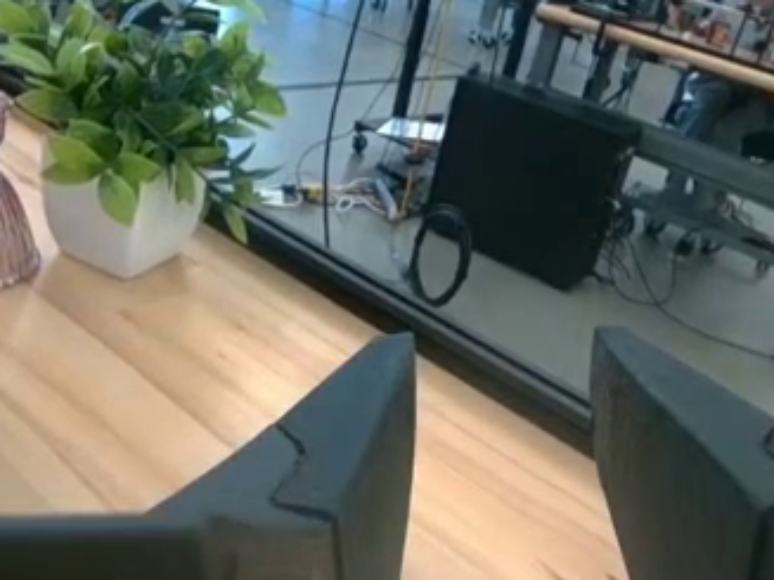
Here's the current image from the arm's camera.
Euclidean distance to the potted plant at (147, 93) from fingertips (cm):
33.5
